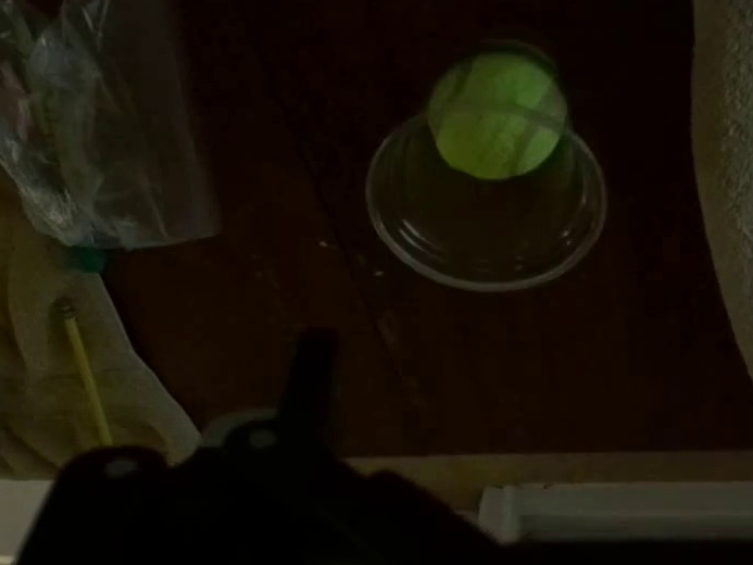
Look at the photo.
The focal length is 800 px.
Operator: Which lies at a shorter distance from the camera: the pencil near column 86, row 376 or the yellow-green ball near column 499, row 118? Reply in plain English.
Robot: Closer: the yellow-green ball
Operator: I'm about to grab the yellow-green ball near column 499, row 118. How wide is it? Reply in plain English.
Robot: It's about 5.9 cm across.
